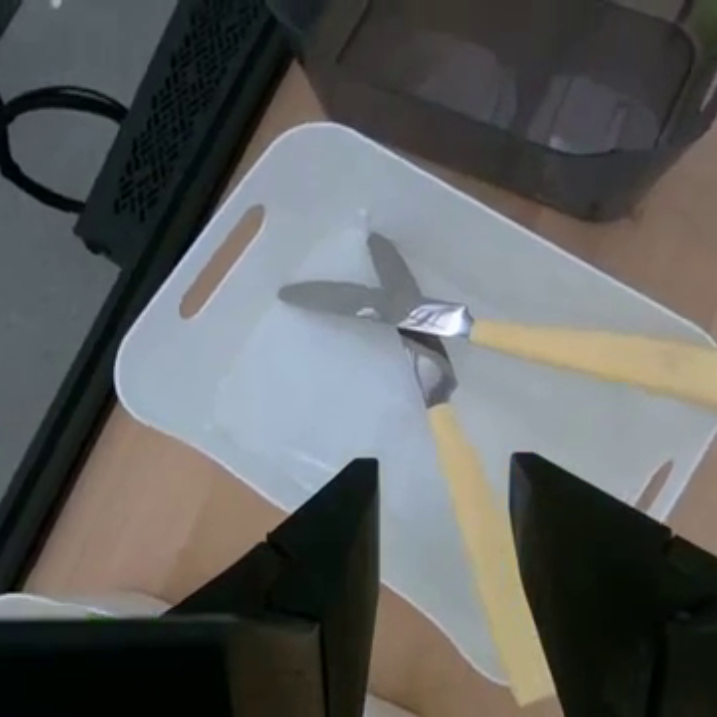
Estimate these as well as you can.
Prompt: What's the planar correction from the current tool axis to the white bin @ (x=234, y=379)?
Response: Move the gripper 8.1 cm to the left and 5.9 cm down.

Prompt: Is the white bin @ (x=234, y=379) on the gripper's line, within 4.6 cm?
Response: no

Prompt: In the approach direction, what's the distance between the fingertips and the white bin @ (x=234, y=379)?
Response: The white bin @ (x=234, y=379) is 19.7 cm ahead.

